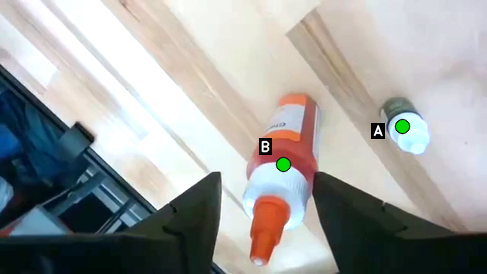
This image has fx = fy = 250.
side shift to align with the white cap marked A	right by 0.08 m
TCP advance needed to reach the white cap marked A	0.03 m
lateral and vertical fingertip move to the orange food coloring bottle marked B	right by 0.01 m, up by 0.01 m
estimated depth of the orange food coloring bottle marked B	0.10 m
